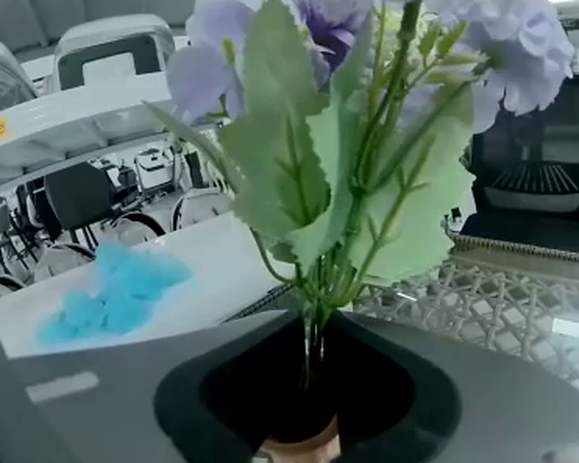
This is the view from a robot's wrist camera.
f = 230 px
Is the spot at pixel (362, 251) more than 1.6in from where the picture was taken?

yes

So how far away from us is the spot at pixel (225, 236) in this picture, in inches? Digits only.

30.6

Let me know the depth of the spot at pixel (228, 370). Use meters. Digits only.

0.067

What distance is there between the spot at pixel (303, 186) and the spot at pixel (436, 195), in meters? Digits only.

0.053

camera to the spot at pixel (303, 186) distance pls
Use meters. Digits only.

0.086

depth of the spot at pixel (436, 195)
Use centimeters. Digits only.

8.1

